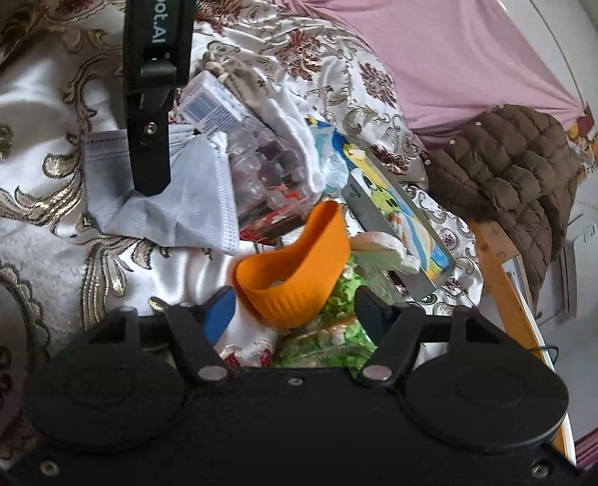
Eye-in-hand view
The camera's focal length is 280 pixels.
How far off is the brown quilted jacket near (516, 168) from whoever took this picture?
70.5cm.

Where in the image do you see the pink sheet, and how far from the camera (in centimetres)?
(449, 56), 85.8cm

